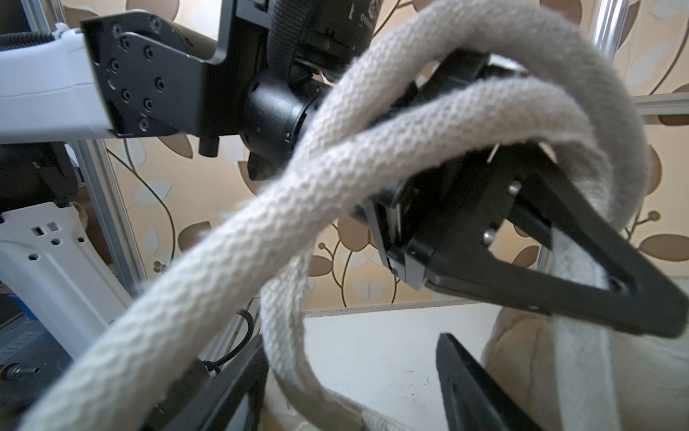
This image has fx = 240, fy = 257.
How far does the point at (430,381) lie from the point of view of this shot?
[A] 9in [B] 16in

B

Checking: how far is the point at (376,47) from my camera right now?
[A] 5in [B] 2in [C] 3in [D] 1in

C

In terms of depth, which comes first from the camera: the point at (250,94) or the point at (607,200)?
[A] the point at (250,94) [B] the point at (607,200)

B

Depth of the point at (107,206) minus depth of the point at (450,245)?
[A] 17in [B] 31in

A

